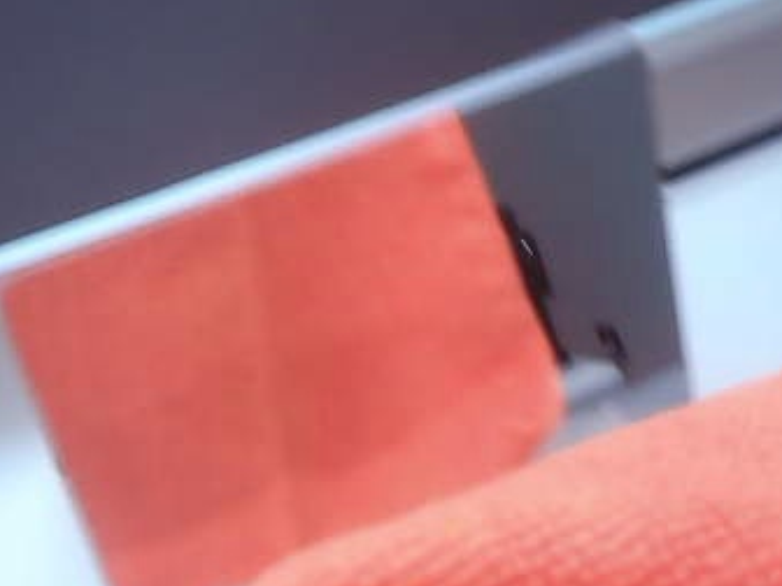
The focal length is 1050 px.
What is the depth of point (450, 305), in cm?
29.2
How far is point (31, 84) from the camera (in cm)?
52.4
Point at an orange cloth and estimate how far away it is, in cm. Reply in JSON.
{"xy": [310, 356], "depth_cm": 27.7}
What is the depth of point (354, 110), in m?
0.631
